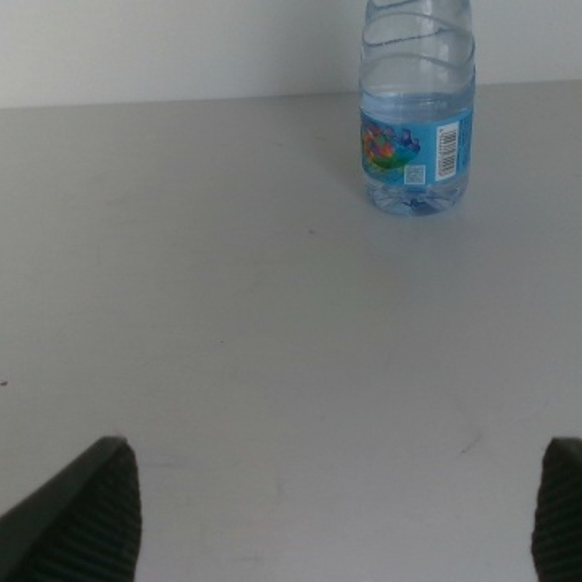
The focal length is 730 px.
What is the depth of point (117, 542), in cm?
10.5
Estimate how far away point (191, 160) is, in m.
0.534
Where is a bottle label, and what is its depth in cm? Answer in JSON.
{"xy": [414, 152], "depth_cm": 42.8}
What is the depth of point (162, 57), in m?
0.607
